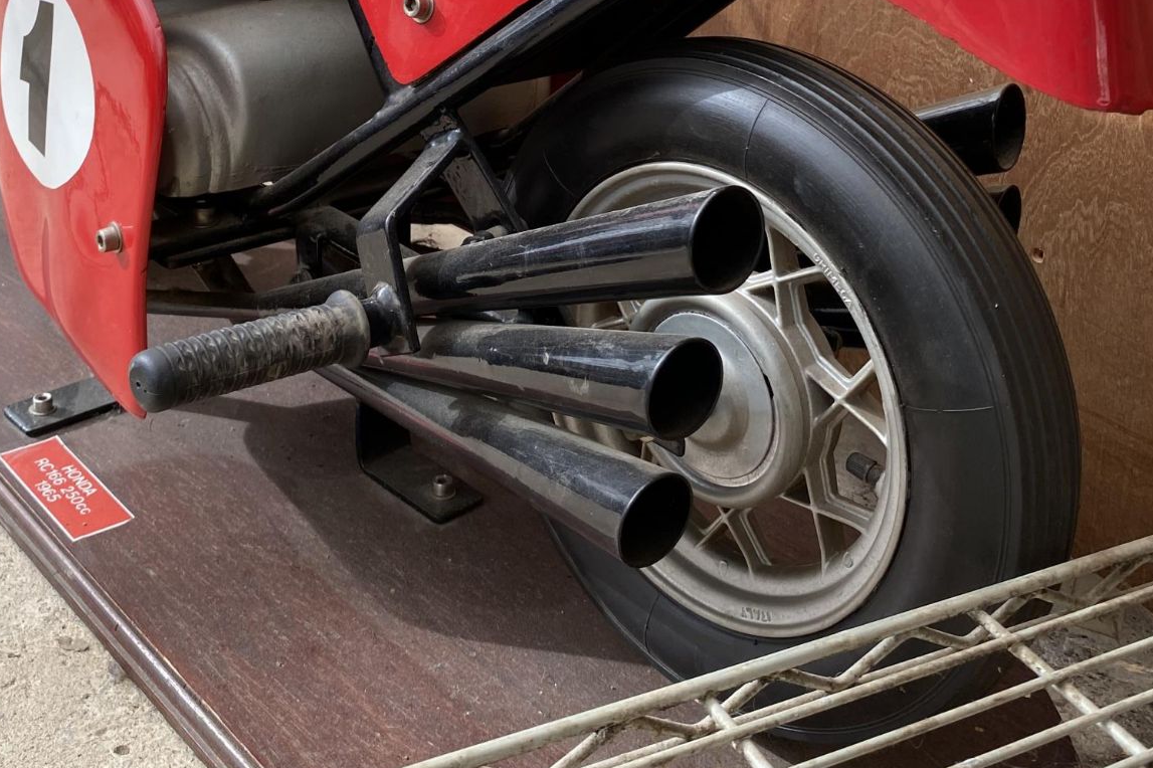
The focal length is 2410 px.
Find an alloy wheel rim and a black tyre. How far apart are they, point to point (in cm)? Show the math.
Alloy wheel rim: pixel (773, 431), depth ~ 105.6 cm
Black tyre: pixel (824, 366), depth ~ 106.0 cm
Gap in the image plane ~ 3.7 cm
Depth gap = 106.0 - 105.6 = 0.4 cm
Total distance = sqrt(gap in the image plane**2 + depth gap**2) = sqrt(3.7**2 + 0.4**2) = 3.7 cm
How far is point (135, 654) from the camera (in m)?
1.144
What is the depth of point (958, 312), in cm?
98.0
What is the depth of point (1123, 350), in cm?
126.3
